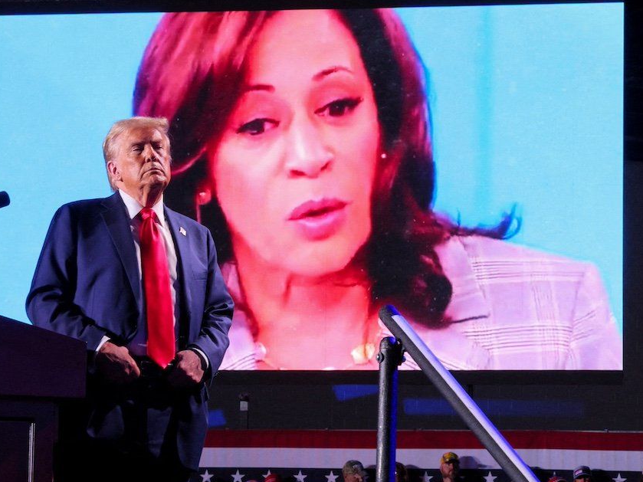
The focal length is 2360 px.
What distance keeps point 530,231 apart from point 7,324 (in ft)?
24.2

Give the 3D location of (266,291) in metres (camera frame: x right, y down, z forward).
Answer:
(-0.28, 0.26, 12.13)

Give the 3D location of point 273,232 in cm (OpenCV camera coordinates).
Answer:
(-25, -4, 1219)

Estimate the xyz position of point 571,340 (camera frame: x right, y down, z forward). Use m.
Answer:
(1.22, 0.49, 11.58)

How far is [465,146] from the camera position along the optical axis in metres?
12.0

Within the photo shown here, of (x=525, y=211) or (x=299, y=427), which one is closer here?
(x=525, y=211)

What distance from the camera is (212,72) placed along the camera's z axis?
1237 cm

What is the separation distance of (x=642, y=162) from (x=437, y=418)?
3.42m

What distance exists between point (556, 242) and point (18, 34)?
9.80ft

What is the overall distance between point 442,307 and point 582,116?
1.19m

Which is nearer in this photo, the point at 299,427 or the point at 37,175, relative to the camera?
the point at 37,175

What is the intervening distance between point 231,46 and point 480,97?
53.3 inches

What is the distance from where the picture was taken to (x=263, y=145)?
40.2ft

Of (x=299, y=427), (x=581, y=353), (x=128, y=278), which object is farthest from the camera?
(x=299, y=427)

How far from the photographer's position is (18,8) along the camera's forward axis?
1219 centimetres

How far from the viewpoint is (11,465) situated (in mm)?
4539

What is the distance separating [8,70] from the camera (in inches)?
480

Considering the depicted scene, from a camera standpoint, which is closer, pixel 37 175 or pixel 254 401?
pixel 37 175

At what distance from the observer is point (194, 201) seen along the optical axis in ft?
40.1

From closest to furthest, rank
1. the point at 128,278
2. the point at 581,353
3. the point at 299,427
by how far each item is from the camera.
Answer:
the point at 128,278 → the point at 581,353 → the point at 299,427

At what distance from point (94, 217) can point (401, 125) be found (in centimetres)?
627

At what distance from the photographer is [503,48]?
12046 millimetres

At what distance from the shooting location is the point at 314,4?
12221 millimetres
